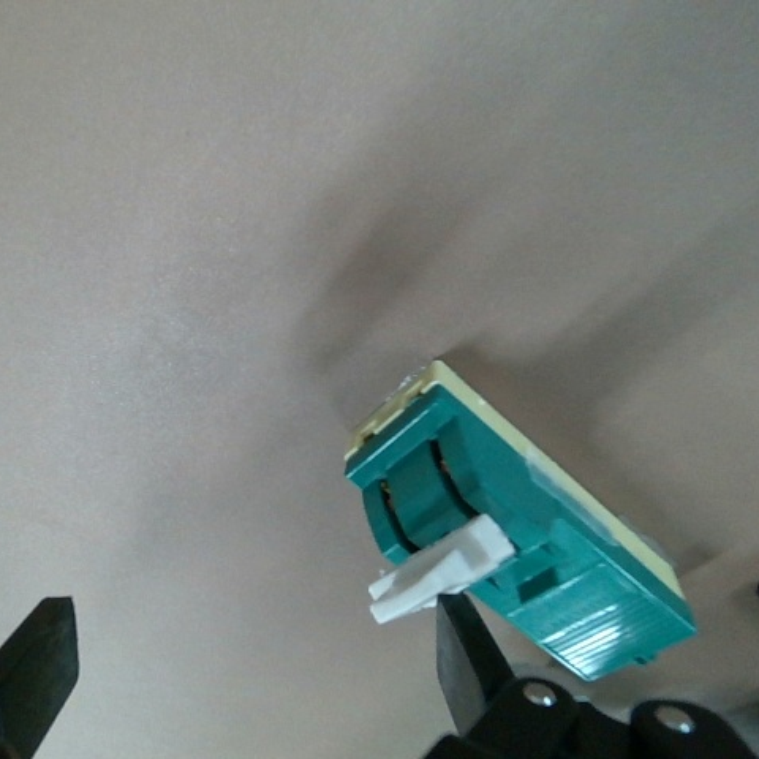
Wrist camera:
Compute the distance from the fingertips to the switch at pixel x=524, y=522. The switch at pixel x=524, y=522 is 7.7cm away.
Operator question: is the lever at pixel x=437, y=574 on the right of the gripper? yes
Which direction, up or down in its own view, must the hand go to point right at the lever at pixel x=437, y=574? Move up in the image.
